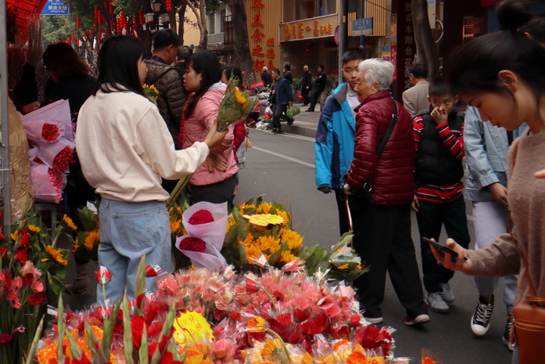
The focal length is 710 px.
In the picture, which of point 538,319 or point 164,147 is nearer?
point 538,319

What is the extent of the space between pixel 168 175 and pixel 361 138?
1528 millimetres

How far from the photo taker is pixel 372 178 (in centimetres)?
443

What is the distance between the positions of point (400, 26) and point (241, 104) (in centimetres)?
1758

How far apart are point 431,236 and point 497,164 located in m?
1.04

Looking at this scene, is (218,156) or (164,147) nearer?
(164,147)

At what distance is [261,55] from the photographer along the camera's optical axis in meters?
38.2

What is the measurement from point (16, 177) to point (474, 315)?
2.91m

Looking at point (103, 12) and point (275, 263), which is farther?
point (103, 12)

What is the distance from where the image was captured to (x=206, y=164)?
487 centimetres

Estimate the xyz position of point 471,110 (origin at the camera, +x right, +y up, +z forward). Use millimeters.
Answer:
(1183, 422, 4215)

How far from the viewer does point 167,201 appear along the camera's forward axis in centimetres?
373

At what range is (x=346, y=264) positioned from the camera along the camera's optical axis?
3188 mm

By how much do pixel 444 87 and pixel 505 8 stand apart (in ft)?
9.23

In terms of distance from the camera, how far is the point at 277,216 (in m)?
3.58

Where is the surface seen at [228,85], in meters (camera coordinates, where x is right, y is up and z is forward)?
(-0.21, 0.46, 3.41)

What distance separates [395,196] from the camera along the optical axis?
4.42 m

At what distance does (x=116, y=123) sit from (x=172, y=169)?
314 millimetres

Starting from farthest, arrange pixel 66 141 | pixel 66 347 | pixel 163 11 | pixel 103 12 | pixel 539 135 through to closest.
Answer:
pixel 103 12 > pixel 163 11 > pixel 66 141 > pixel 539 135 > pixel 66 347

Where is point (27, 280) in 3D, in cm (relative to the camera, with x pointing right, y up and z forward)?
(-117, -47, 342)

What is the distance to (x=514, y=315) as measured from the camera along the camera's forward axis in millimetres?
1906

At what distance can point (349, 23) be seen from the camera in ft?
99.2

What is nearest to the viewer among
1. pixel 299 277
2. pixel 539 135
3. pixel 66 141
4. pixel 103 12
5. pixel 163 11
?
pixel 539 135
